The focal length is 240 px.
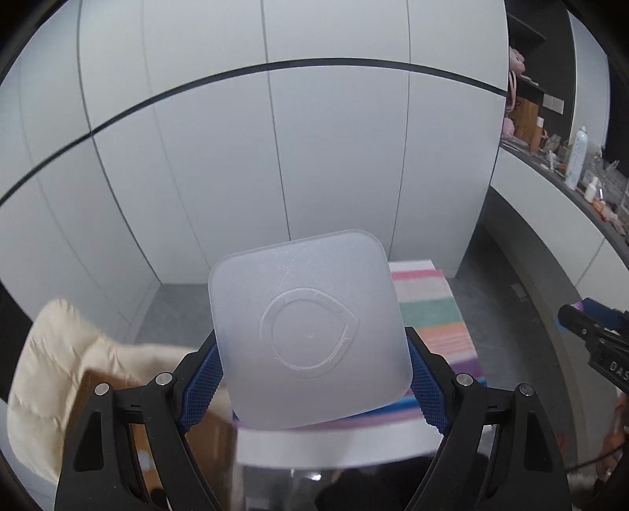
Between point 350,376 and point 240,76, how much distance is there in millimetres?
849

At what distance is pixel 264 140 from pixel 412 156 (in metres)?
0.525

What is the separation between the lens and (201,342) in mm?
1007

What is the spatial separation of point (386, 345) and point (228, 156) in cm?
87.6

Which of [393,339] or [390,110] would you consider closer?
[393,339]

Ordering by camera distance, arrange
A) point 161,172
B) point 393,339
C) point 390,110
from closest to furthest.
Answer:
1. point 393,339
2. point 390,110
3. point 161,172

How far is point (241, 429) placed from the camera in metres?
0.383

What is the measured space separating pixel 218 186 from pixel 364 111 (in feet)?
1.986

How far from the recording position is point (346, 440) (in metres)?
0.363

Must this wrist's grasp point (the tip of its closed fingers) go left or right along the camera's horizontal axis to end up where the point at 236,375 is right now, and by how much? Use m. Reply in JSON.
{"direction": "left", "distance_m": 0.032}

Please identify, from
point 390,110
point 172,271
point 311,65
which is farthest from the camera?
point 172,271

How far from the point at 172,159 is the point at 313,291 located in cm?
96.7

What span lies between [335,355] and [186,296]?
133.4cm

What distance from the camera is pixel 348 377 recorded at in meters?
0.092

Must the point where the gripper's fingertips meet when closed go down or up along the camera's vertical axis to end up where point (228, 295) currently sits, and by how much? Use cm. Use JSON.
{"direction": "up", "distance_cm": 2.2}

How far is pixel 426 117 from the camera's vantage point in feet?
2.120

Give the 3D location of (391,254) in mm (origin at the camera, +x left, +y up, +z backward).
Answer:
(-368, 55, -1085)

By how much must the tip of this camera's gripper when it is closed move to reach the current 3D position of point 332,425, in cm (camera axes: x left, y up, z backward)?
(-3.8, -26.8, -25.5)

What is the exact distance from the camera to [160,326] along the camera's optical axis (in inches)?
42.25

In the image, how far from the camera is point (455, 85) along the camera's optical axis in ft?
1.772

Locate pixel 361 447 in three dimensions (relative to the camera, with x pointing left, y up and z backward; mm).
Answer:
(-90, -335, -350)

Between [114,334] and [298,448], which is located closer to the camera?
[298,448]

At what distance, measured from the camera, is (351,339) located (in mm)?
95

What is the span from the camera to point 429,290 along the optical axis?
0.604 m

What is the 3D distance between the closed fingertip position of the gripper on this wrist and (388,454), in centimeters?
39.8

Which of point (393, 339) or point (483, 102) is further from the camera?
point (483, 102)

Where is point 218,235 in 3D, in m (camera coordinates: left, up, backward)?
(0.424, 0.138, -1.033)
